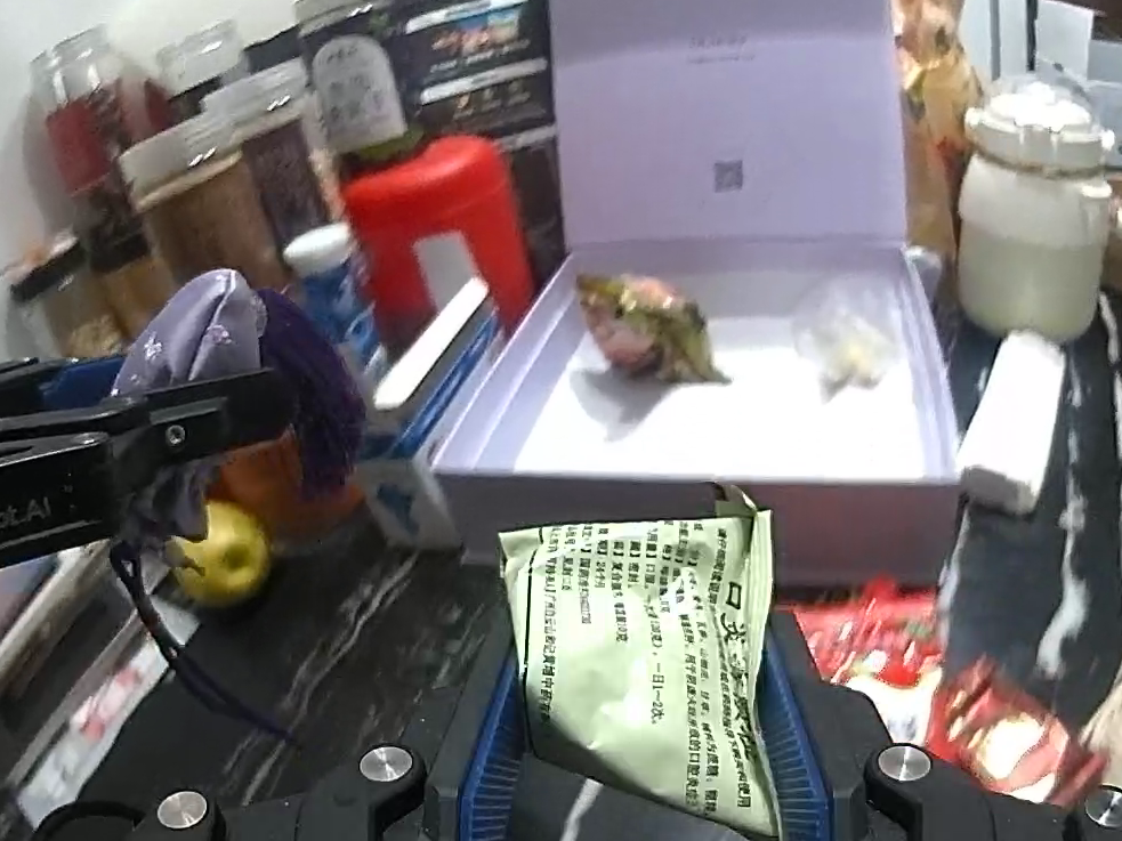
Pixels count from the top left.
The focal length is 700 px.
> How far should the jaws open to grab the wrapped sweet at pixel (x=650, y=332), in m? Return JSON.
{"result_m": 0.067}
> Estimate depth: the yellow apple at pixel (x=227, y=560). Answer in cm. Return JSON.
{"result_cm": 30.1}
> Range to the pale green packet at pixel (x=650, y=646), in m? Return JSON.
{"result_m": 0.110}
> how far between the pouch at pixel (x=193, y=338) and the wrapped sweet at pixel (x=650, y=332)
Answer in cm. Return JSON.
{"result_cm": 26.7}
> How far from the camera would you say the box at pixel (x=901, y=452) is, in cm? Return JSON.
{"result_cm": 34.0}
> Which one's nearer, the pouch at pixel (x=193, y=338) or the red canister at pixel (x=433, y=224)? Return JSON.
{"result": "pouch"}
